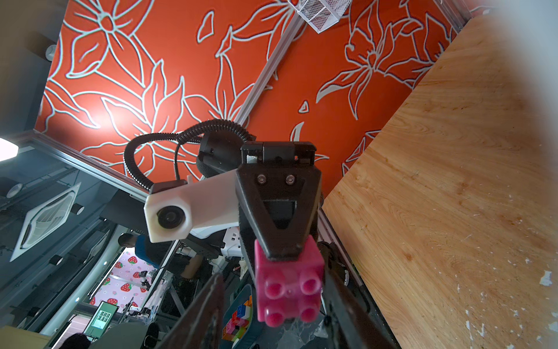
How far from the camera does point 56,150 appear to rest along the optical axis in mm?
603

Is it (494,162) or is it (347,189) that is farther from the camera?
(347,189)

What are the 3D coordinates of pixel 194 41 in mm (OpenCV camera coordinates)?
(-234, -354, 579)

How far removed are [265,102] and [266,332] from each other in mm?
734

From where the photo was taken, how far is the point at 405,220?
0.456 meters

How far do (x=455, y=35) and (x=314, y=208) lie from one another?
35.93 inches

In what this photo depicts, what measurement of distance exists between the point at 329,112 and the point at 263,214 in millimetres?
656

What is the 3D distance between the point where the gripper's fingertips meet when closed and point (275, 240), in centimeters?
1.9

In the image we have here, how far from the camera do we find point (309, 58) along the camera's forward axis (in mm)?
629

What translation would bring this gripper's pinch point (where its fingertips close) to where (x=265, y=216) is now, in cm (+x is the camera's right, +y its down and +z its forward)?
(-0.5, -2.7, 1.4)

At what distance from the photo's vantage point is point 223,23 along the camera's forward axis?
572 millimetres

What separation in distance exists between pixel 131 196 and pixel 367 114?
99.1 cm

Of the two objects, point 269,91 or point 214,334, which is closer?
point 214,334

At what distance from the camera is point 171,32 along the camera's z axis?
0.562 m

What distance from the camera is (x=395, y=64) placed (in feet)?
2.189

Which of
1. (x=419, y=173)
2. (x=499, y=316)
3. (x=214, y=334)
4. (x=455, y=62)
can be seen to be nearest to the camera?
(x=214, y=334)

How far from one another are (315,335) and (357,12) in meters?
0.869

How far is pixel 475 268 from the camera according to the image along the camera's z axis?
0.322 metres

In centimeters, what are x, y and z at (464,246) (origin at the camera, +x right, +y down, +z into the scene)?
(34.1, 12.7, 34.6)

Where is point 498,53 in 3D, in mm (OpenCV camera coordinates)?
(540, -259, 465)

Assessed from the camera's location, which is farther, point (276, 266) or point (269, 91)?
point (269, 91)

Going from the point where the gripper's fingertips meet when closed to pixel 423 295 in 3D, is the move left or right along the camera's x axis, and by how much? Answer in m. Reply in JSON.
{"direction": "right", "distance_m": 0.279}

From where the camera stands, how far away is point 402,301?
0.383 m

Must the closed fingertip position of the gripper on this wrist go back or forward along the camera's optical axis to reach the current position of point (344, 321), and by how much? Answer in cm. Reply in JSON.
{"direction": "back", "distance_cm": 3.0}

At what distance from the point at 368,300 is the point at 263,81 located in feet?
2.019

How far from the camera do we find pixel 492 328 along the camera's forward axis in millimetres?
280

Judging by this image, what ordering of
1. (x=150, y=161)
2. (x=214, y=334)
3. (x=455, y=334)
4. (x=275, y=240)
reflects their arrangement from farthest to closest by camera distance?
(x=150, y=161), (x=455, y=334), (x=275, y=240), (x=214, y=334)
